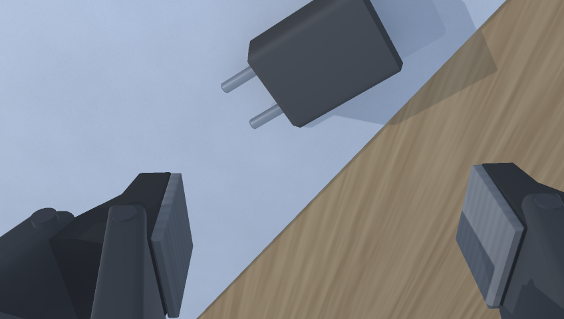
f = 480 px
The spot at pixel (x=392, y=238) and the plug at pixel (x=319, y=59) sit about 11.5 cm from each other.
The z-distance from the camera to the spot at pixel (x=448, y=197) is 23.2 cm.
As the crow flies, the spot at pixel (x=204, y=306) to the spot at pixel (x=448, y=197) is 14.3 cm.
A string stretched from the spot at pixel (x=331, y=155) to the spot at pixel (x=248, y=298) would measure 10.2 cm.
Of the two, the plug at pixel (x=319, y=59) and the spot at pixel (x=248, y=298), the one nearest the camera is the plug at pixel (x=319, y=59).
